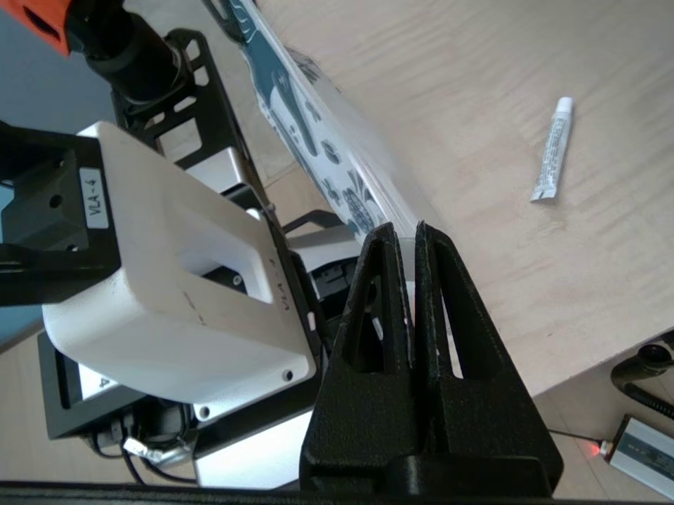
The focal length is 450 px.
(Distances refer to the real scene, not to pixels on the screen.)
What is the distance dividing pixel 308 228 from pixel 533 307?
81.3 cm

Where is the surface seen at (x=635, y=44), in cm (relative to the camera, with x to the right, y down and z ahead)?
(20.4, -14.2, 29.2)

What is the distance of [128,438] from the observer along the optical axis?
0.502 metres

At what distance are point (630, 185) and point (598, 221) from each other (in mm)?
30

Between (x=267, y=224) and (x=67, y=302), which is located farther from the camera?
(x=267, y=224)

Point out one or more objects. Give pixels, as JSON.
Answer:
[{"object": "bag", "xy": [328, 140]}]

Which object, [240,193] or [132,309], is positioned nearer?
[132,309]

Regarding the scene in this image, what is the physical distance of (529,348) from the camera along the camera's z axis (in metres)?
0.278

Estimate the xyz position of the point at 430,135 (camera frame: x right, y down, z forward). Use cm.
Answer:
(7.0, -8.7, 33.1)

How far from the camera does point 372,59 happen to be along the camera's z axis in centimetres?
37.3

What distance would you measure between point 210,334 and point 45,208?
0.125 meters

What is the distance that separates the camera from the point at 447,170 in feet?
1.043

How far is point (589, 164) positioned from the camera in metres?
0.283

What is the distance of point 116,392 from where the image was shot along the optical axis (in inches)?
19.48

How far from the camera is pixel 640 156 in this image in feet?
0.886

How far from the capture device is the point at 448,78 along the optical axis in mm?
340

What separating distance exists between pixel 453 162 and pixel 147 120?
483mm

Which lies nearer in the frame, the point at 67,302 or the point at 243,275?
the point at 67,302
